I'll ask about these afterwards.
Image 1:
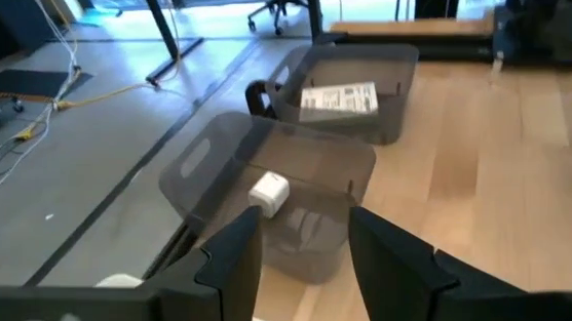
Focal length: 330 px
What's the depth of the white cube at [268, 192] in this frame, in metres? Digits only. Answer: 0.37
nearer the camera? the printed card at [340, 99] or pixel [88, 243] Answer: printed card at [340, 99]
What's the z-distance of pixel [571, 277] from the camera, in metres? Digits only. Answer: 0.29
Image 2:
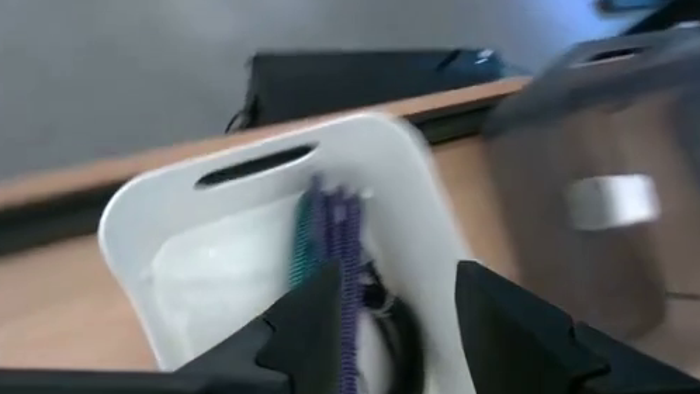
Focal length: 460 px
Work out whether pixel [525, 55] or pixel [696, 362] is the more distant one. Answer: pixel [525, 55]
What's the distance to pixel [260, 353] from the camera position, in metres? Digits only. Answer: 0.06
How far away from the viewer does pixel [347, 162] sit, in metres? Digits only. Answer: 0.23
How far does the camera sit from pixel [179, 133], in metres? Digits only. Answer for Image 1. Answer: 2.11
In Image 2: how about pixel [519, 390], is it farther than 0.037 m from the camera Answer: yes
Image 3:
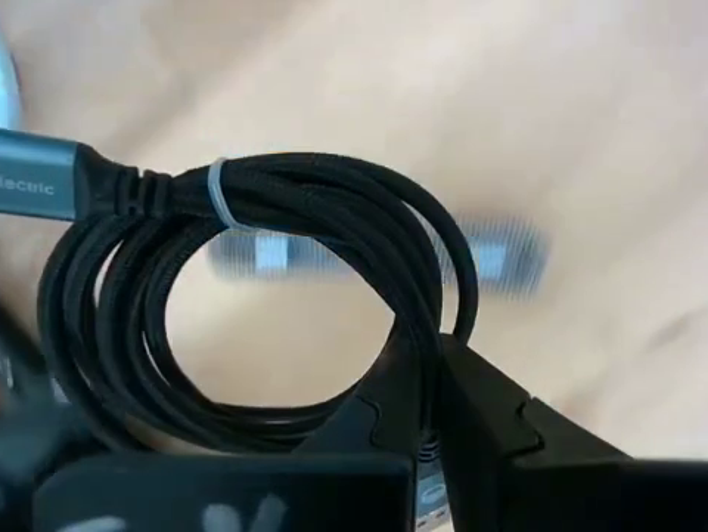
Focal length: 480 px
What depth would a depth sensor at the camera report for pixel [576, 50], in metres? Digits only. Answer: 0.21
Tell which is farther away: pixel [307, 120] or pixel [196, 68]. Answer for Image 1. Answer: pixel [196, 68]
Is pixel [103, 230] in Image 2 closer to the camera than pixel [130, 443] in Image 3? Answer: no
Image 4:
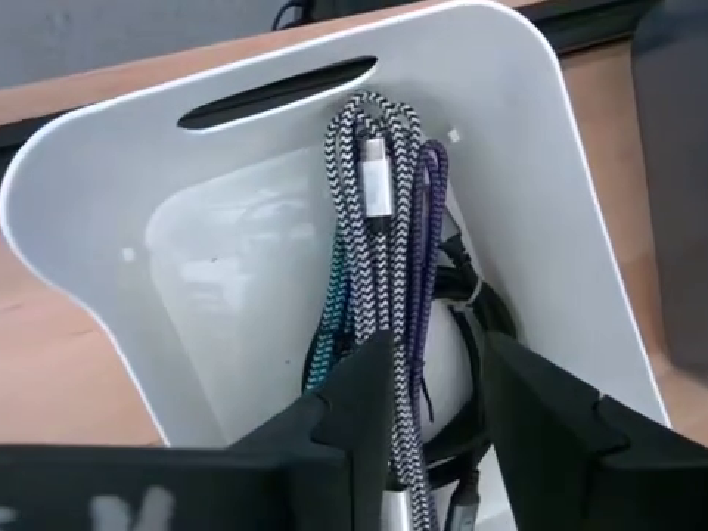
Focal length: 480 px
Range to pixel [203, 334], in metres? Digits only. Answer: 0.17
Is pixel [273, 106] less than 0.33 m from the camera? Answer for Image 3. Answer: yes
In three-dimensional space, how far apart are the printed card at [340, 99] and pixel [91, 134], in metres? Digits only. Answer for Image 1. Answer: 2.33
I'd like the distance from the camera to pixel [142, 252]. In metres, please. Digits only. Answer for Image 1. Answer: 1.45
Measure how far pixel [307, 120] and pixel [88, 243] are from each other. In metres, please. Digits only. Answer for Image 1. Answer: 1.53
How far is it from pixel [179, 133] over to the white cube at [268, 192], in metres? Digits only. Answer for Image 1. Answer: 1.88
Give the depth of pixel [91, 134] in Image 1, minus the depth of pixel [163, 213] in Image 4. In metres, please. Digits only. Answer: 2.15
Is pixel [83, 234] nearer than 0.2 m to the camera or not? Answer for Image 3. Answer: yes
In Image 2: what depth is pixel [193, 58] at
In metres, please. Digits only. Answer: 0.96
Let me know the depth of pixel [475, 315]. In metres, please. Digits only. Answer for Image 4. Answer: 0.18
